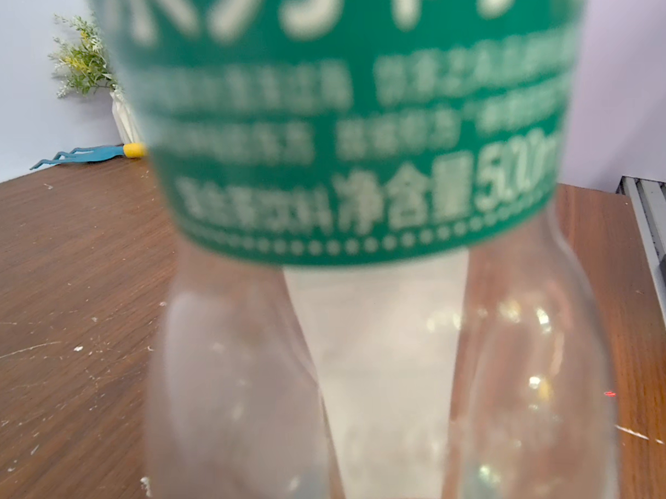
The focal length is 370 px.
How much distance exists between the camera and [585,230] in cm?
36.0

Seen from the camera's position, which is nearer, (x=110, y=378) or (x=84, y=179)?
(x=110, y=378)

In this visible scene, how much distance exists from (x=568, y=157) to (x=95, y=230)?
1.880 feet

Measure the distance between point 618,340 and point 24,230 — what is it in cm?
53.2

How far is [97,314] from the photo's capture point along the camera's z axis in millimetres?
293

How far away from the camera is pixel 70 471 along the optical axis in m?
0.198

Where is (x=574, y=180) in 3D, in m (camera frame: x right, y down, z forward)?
(0.346, -0.092, 0.486)

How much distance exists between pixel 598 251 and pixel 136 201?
493mm

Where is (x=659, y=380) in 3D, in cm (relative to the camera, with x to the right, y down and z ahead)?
(21.4, 8.0, 21.2)

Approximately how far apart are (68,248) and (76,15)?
1.271 ft

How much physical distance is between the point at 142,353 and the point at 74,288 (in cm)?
10.5

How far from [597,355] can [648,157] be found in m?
0.366

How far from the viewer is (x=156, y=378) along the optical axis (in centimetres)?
23.2

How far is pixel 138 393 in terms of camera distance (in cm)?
23.3

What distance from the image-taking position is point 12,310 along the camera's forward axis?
0.304 metres

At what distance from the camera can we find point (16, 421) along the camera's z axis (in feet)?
0.741

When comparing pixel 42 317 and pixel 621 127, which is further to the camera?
pixel 621 127

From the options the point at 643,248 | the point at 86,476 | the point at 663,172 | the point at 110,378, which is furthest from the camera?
the point at 663,172

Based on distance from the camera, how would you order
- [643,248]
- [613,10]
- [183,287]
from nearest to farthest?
1. [183,287]
2. [643,248]
3. [613,10]

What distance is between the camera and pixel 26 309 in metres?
0.304

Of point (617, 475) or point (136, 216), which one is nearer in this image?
point (617, 475)

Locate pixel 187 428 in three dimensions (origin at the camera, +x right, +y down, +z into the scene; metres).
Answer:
(-0.073, 0.086, 0.198)

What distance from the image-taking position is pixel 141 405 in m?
0.226
